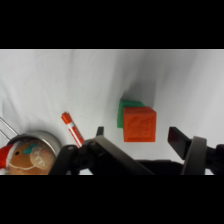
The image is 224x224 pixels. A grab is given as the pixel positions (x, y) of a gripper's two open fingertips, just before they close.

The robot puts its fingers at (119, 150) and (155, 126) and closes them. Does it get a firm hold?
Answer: No

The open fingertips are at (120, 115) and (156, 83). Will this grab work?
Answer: No

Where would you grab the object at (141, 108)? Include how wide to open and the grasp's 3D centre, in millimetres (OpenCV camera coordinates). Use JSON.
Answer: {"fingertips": [[121, 136], [157, 109]], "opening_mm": 89, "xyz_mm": [52, 20, 237]}

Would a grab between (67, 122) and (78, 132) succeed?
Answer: No

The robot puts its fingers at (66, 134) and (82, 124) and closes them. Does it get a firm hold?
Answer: Yes

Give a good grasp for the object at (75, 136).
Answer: [[67, 130], [79, 124]]

